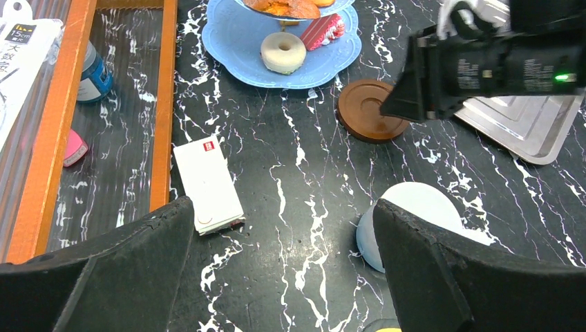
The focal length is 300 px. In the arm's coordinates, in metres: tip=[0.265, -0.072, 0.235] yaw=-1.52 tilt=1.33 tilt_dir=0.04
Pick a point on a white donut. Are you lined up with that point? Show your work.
White donut: at (283, 52)
Where the gripper would land, going straight down: (269, 267)
Offset right in the picture ≈ 0.009 m
Offset up in the picture ≈ 0.302 m
Picture right, in the arm's axes = (cos(yaw), sin(yaw)) = (cos(-1.52), sin(-1.52)) = (0.051, -0.999)
Picture up, in the arm's axes = (-sin(yaw), cos(yaw)) = (0.999, 0.051)
Move = offset right × picture right + offset up × picture up = 0.009 × (0.051, -0.999) + 0.302 × (0.999, 0.051) = (0.302, 0.006) m
Goal = tip + move = (0.265, -0.072) + (0.302, 0.006) = (0.567, -0.066) m
Length of the move = √(0.302² + 0.006²) = 0.302 m
Lined up (within 0.02 m)? 0.302 ≥ 0.02, so no
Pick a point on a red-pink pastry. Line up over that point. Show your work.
Red-pink pastry: at (326, 28)
Where the gripper would land, going straight down: (269, 267)
Offset right in the picture ≈ 0.077 m
Offset up in the picture ≈ 0.361 m
Picture right, in the arm's axes = (cos(yaw), sin(yaw)) = (cos(-1.52), sin(-1.52)) = (0.051, -0.999)
Picture up, in the arm's axes = (-sin(yaw), cos(yaw)) = (0.999, 0.051)
Move = offset right × picture right + offset up × picture up = 0.077 × (0.051, -0.999) + 0.361 × (0.999, 0.051) = (0.365, -0.059) m
Goal = tip + move = (0.265, -0.072) + (0.365, -0.059) = (0.630, -0.131) m
Length of the move = √(0.365² + (-0.059)²) = 0.370 m
Lined up before the move (within 0.02 m)? 0.370 ≥ 0.02, so no
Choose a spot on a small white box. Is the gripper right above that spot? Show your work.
Small white box: at (206, 179)
Where the gripper would land, going straight down: (269, 267)
Offset right in the picture ≈ -0.079 m
Offset up in the picture ≈ 0.093 m
Picture right, in the arm's axes = (cos(yaw), sin(yaw)) = (cos(-1.52), sin(-1.52)) = (0.051, -0.999)
Picture up, in the arm's axes = (-sin(yaw), cos(yaw)) = (0.999, 0.051)
Move = offset right × picture right + offset up × picture up = -0.079 × (0.051, -0.999) + 0.093 × (0.999, 0.051) = (0.089, 0.084) m
Goal = tip + move = (0.265, -0.072) + (0.089, 0.084) = (0.354, 0.012) m
Length of the move = √(0.089² + 0.084²) = 0.122 m
Lined up (within 0.02 m)? 0.122 ≥ 0.02, so no
